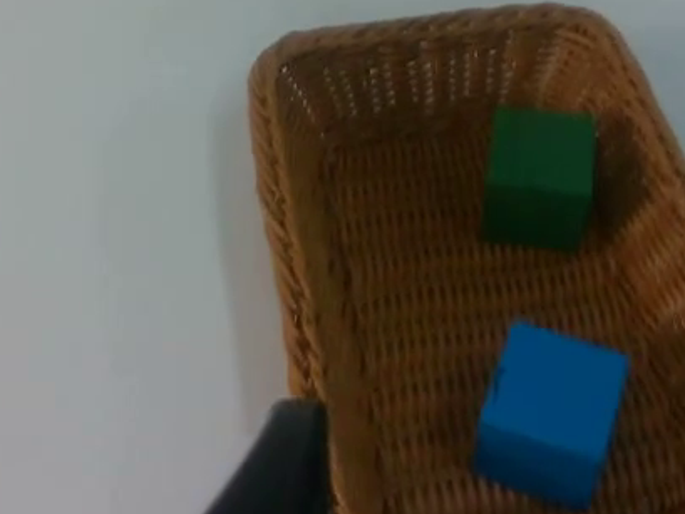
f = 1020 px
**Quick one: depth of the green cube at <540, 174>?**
From the viewpoint of this photo, the green cube at <540, 174> is 47.5 centimeters away.

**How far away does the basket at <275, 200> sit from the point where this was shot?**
The range from the camera to the basket at <275, 200> is 46.2 centimeters.

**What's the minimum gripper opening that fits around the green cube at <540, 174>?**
The width across the green cube at <540, 174> works out to 4.9 centimeters.

